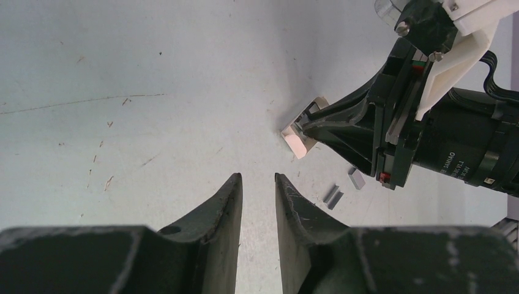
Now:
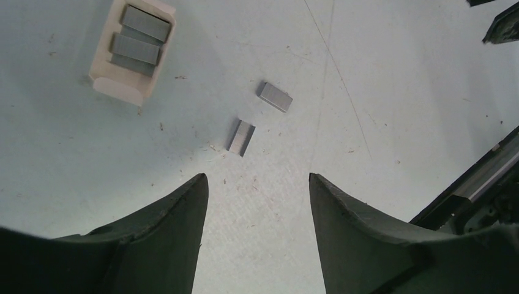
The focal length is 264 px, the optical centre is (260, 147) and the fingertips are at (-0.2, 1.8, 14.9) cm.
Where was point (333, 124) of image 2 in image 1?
[377, 207]
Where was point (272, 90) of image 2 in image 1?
[358, 175]
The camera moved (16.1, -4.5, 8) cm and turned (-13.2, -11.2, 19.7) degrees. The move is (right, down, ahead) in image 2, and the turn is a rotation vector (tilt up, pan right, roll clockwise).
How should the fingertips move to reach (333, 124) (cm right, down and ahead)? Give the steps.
Same point in image 1: (377, 207)
Lens distortion: small
With the camera's turn undone = (377, 207) rotated by (13.2, 11.2, -19.7) degrees = (448, 93)
Disparity in x = 448 - 333 = 115 px
Pixels from centre = 448 - 260 = 188 px
Depth = (focal length * move right - pixels from centre * move ahead) / disparity = (264 * 16.1 - 188 * 8) / 115 = (4250.4 - 1504) / 115 = 2746.4 / 115 = 23.9 cm
Right of the camera = (x - centre x) * depth / focal length = (333 - 260) * 23.9 / 264 = 6.6 cm
Down from the camera = (y - centre y) * depth / focal length = (124 - 147) * 23.9 / 264 = -2.1 cm
Offset = (right, down, depth) - fingertips = (6.6, -2.1, 23.9) - (-0.2, 1.8, 14.9) = (6.8, -3.9, 9.0) cm
Would the fingertips close on that exact spot? no
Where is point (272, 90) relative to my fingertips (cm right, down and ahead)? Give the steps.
Same point in image 1: (358, 175)
Lens distortion: small
With the camera's turn undone = (358, 175) rotated by (13.2, 11.2, -19.7) degrees = (417, 66)
Disparity in x = 417 - 272 = 145 px
Pixels from centre = 417 - 260 = 157 px
Depth = (focal length * move right - pixels from centre * move ahead) / disparity = (264 * 16.1 - 157 * 8) / 145 = (4250.4 - 1256) / 145 = 2994.4 / 145 = 20.7 cm
Right of the camera = (x - centre x) * depth / focal length = (272 - 260) * 20.7 / 264 = 0.9 cm
Down from the camera = (y - centre y) * depth / focal length = (90 - 147) * 20.7 / 264 = -4.5 cm
Offset = (right, down, depth) - fingertips = (0.9, -4.5, 20.7) - (-0.2, 1.8, 14.9) = (1.1, -6.3, 5.8) cm
Would the fingertips close on that exact spot? no
